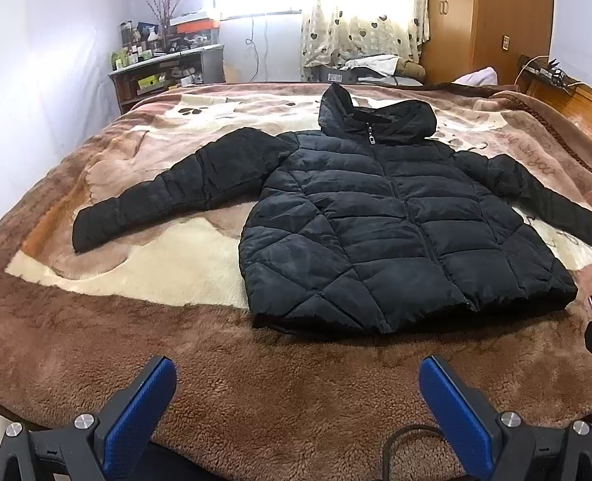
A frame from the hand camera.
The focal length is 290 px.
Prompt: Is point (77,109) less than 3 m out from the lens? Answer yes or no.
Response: Yes

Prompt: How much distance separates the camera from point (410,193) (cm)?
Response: About 50.6 cm

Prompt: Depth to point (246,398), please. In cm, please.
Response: About 24.1 cm

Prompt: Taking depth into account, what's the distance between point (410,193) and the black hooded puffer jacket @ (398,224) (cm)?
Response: About 11.6 cm

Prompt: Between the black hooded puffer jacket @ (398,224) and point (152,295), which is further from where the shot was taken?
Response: The black hooded puffer jacket @ (398,224)

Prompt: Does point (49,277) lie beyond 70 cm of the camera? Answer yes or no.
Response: No

